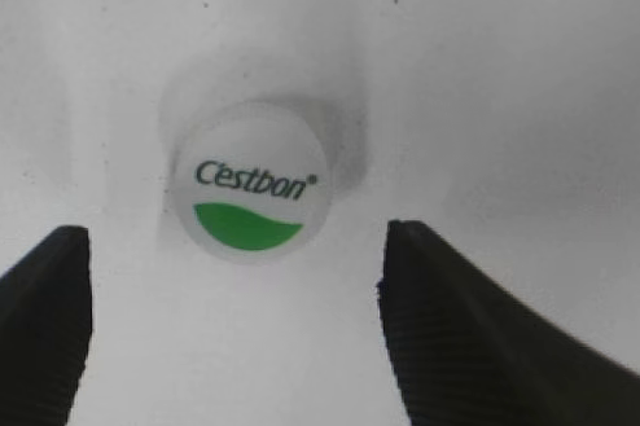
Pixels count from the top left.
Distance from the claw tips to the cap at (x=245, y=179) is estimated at 2.0 cm.
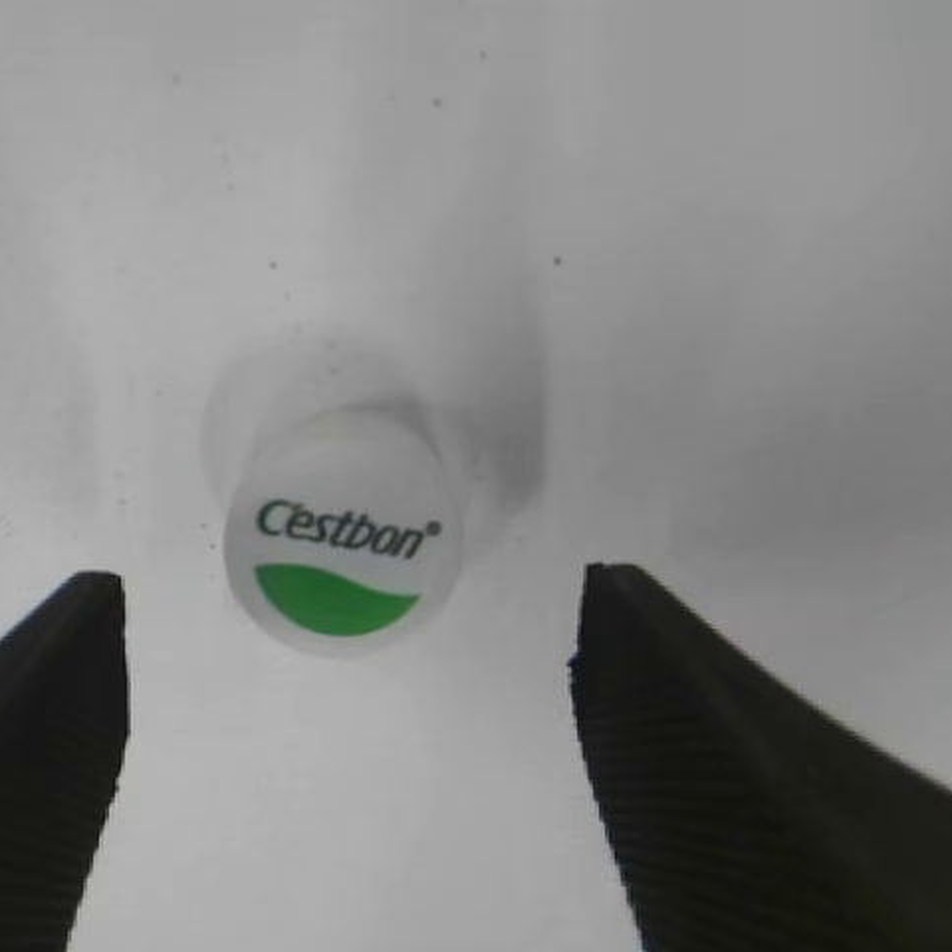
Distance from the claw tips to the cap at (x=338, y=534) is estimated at 1.6 cm.
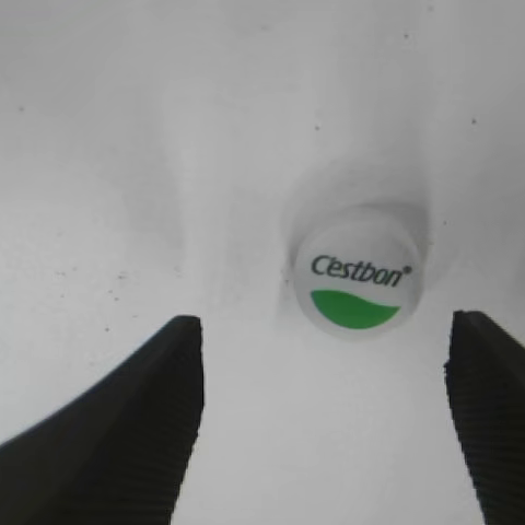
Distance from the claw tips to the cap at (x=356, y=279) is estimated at 1.9 cm.
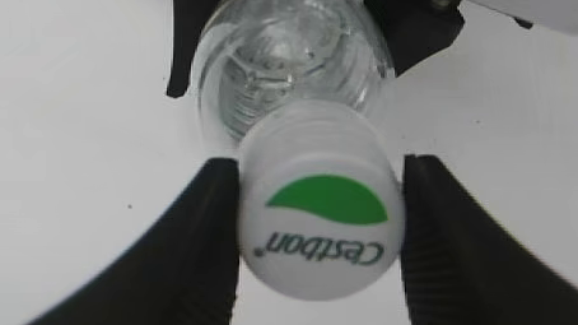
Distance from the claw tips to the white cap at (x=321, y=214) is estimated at 1.3 cm.
